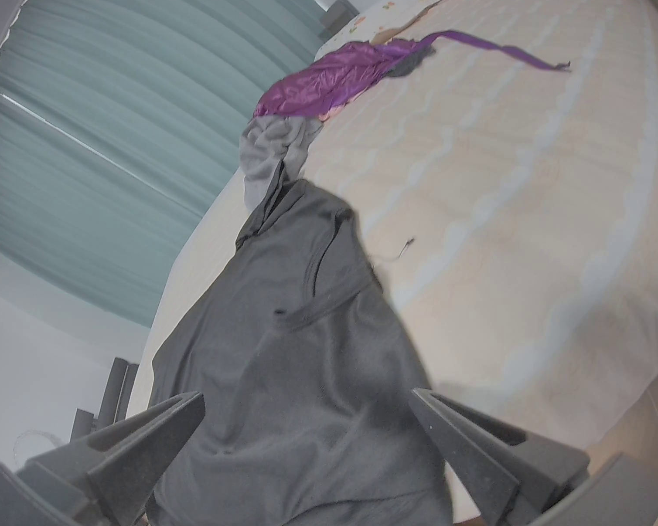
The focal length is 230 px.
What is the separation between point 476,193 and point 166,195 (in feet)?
6.279

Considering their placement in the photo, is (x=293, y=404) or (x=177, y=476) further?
(x=177, y=476)

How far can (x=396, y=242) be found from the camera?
170 mm

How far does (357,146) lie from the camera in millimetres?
290

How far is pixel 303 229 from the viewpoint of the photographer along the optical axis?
0.272 meters

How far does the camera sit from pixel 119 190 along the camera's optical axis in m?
1.272

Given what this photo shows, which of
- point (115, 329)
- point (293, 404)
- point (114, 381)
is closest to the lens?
point (293, 404)

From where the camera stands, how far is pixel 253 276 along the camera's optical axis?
0.300 metres

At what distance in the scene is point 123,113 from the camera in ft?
3.244

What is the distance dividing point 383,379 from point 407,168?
0.591 ft

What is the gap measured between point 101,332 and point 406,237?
9.758 ft

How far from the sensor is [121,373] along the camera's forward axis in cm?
147.5

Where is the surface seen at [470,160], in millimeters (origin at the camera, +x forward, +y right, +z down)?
(157, 111, -81)

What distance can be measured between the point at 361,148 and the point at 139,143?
5.724ft

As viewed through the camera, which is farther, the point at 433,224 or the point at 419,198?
the point at 419,198

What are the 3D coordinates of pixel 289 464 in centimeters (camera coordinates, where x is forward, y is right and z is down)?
(12.1, -2.4, 14.1)

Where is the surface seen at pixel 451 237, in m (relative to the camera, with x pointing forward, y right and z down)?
(0.140, 0.080, -0.017)

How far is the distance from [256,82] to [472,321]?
1.734 metres

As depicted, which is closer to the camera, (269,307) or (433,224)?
(433,224)

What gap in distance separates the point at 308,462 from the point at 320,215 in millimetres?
235

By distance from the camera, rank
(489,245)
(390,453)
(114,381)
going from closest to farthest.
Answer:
(390,453) → (489,245) → (114,381)

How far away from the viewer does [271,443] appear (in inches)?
5.46

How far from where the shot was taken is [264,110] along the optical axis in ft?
1.426
